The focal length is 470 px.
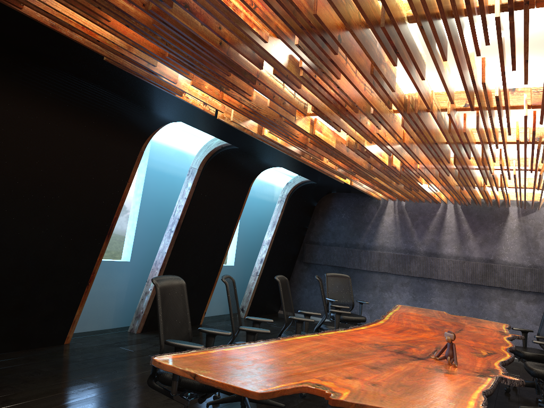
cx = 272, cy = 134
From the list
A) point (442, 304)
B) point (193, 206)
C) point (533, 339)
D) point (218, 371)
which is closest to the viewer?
point (218, 371)

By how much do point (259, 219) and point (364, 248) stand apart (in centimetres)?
267

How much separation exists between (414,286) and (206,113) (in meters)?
7.01

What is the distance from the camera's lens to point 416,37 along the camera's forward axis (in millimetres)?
3294

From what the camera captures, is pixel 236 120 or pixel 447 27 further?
pixel 236 120

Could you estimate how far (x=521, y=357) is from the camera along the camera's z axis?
6.31 m

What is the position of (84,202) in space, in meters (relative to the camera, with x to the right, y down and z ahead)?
(-2.36, 0.86, 5.87)

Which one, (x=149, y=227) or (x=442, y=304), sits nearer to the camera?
(x=149, y=227)

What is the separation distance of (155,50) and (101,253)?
3.78m

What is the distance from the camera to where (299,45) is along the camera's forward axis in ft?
10.5

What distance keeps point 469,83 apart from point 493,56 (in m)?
0.95

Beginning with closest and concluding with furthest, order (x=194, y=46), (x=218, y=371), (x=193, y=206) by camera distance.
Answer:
1. (x=218, y=371)
2. (x=194, y=46)
3. (x=193, y=206)

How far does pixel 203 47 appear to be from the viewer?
3.38 m

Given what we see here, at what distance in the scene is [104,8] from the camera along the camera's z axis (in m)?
2.97

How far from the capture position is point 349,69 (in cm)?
368

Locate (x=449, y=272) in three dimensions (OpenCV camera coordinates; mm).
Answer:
(3801, 2966, 9965)

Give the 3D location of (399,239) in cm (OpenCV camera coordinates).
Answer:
(292, 242, 1064)

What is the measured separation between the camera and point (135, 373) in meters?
5.27

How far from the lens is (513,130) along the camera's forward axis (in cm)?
557

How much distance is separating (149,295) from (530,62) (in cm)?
622

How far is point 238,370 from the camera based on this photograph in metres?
2.79

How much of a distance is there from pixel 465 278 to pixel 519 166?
15.6ft
